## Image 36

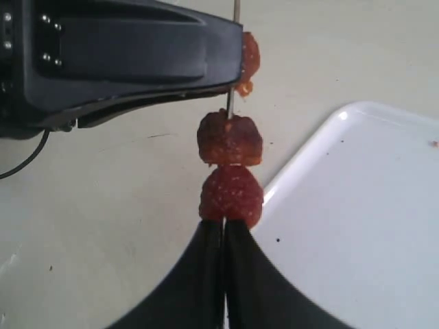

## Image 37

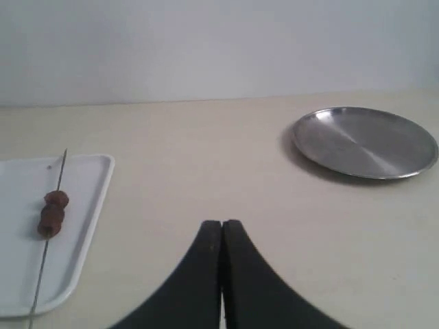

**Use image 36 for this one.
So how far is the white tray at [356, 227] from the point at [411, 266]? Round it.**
about 5cm

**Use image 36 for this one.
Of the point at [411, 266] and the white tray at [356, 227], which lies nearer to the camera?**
the point at [411, 266]

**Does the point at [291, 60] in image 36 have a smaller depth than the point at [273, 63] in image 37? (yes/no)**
yes

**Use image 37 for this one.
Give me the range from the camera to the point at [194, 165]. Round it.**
about 50cm

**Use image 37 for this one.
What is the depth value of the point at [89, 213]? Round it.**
about 42cm

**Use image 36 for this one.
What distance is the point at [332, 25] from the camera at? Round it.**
about 45cm

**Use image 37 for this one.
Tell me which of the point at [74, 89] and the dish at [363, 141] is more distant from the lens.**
the point at [74, 89]

